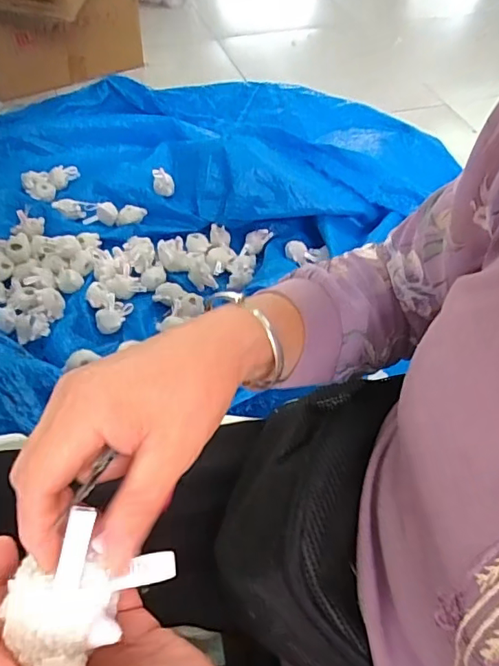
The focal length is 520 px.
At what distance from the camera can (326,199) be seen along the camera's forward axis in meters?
1.131

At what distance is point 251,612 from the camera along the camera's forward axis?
32.7cm

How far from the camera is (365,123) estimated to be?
133.6 centimetres

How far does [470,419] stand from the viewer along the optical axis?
23.8 centimetres

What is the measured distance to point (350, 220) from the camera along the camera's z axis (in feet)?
3.823

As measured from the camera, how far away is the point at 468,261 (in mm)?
303

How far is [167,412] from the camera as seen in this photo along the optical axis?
25.0cm

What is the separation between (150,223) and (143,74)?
76.1 cm

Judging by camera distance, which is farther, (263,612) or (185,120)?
(185,120)

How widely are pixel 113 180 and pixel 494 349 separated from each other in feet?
3.697

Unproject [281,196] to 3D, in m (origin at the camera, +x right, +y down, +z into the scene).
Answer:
(0.069, -0.294, 1.113)

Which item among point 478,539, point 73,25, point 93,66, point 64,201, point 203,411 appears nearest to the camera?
point 478,539

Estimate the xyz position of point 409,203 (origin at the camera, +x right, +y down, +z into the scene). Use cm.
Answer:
(34.5, -27.7, 111.1)

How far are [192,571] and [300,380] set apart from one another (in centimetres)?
19.2

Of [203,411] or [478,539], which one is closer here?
[478,539]

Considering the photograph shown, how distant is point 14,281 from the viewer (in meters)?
1.057

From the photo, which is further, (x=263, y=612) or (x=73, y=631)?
(x=263, y=612)

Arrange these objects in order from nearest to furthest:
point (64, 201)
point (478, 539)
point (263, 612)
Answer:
point (478, 539)
point (263, 612)
point (64, 201)

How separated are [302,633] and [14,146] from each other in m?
1.333

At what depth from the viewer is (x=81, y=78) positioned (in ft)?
5.017

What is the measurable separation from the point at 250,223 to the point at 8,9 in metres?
0.751

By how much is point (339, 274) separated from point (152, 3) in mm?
2008

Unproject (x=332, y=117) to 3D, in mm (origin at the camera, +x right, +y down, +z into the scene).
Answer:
(219, -571, 1369)
